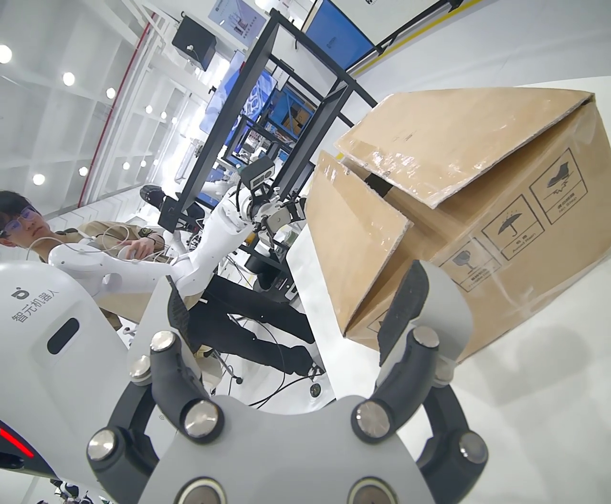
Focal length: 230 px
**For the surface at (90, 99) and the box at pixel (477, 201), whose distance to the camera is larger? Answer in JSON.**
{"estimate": "surface at (90, 99)"}

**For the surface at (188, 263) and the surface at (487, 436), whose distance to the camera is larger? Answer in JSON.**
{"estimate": "surface at (188, 263)"}

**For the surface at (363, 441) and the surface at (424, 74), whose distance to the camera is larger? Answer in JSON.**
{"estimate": "surface at (424, 74)"}

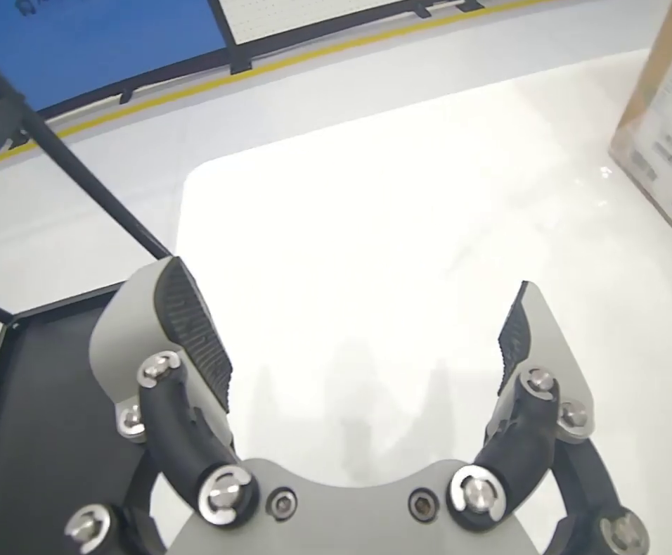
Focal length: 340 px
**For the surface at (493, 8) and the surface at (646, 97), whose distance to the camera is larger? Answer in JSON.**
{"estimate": "surface at (493, 8)"}

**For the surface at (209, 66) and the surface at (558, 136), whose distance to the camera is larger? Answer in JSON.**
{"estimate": "surface at (209, 66)"}

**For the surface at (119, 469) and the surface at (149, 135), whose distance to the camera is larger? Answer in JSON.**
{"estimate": "surface at (149, 135)"}

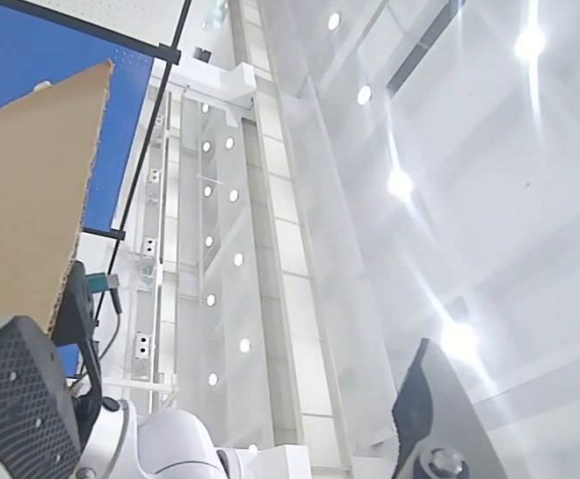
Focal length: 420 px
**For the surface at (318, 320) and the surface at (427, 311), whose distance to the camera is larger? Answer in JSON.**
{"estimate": "surface at (318, 320)"}

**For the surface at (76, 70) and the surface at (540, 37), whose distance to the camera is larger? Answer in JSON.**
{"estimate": "surface at (540, 37)"}

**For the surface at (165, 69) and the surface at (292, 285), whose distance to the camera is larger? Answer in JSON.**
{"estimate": "surface at (292, 285)"}

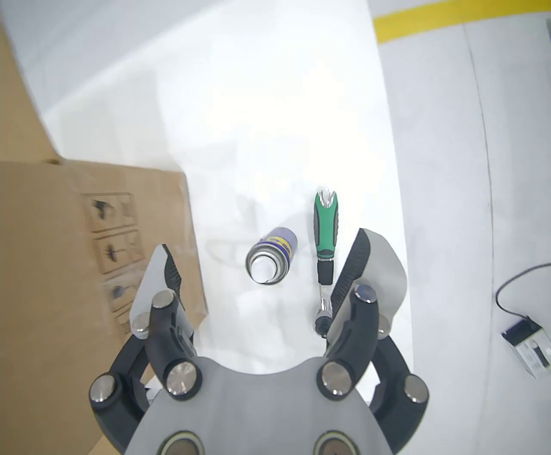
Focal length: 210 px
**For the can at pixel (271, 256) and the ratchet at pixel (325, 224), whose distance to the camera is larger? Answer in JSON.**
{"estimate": "ratchet"}

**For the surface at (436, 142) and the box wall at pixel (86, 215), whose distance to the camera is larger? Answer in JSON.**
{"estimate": "surface at (436, 142)"}

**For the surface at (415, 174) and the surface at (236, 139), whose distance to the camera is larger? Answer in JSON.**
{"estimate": "surface at (415, 174)"}

